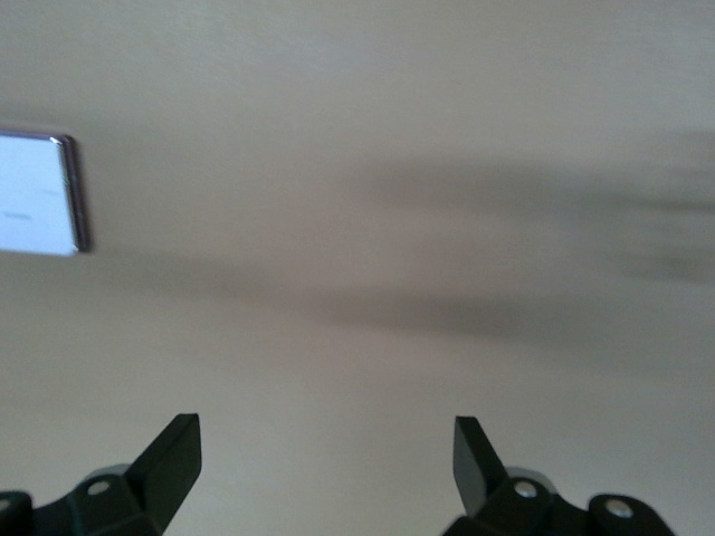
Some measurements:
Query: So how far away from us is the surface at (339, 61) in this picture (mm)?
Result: 273
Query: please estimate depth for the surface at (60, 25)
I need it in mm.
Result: 275
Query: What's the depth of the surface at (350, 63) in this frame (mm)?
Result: 273
